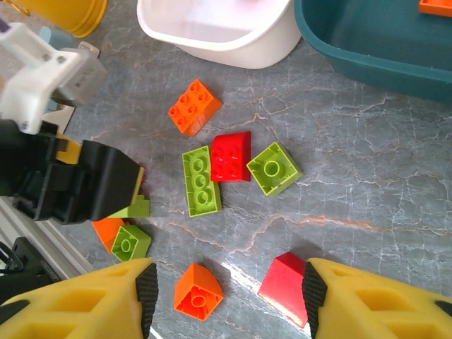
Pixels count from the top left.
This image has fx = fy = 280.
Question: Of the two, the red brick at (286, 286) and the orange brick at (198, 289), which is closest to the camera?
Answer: The red brick, by the look of it.

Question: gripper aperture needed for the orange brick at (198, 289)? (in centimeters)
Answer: That'd be about 4.1 centimeters.

